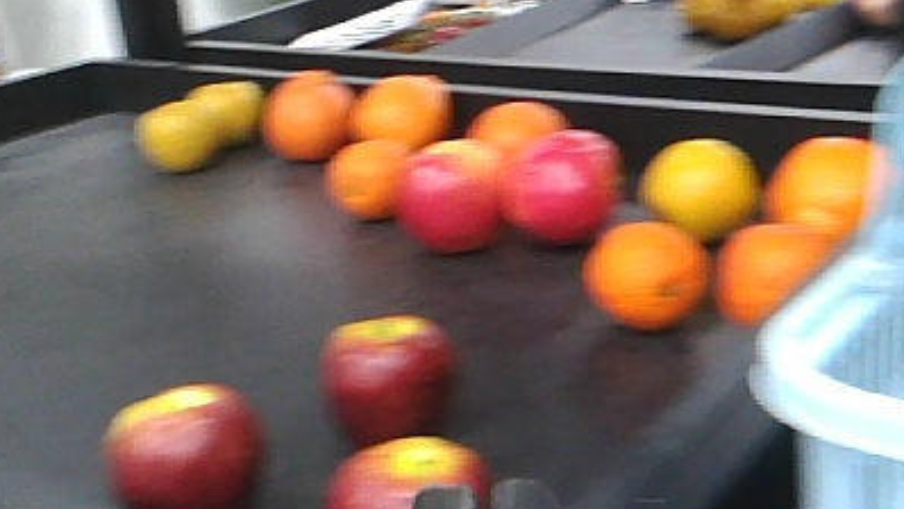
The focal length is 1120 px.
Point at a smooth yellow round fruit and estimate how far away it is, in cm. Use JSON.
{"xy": [698, 185], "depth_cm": 86.7}
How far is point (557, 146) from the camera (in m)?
0.897
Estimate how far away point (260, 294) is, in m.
0.912
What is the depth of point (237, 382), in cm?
76.3
